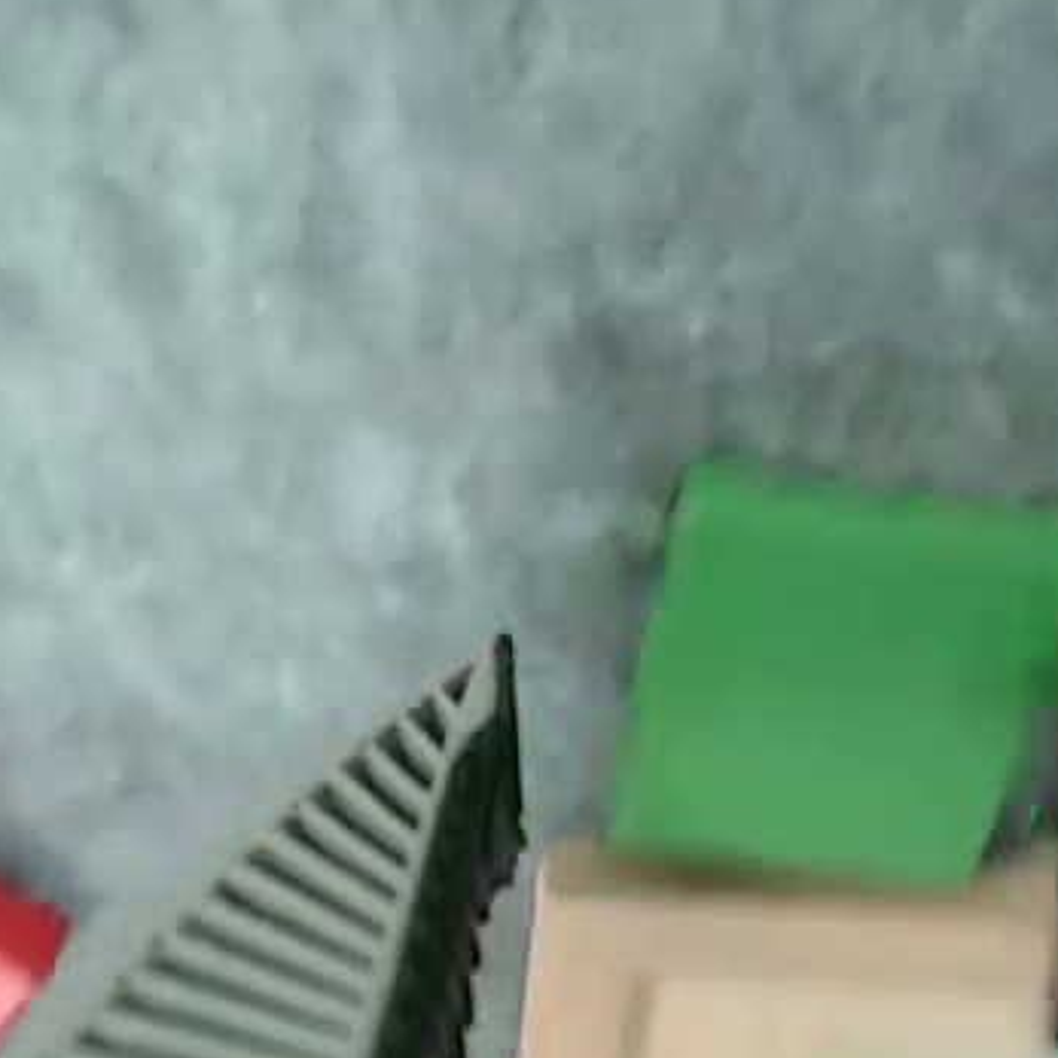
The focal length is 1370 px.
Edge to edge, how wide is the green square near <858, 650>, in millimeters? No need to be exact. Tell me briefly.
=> Something like 37 mm.
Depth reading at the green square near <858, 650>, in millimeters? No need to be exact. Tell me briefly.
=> Roughly 122 mm.
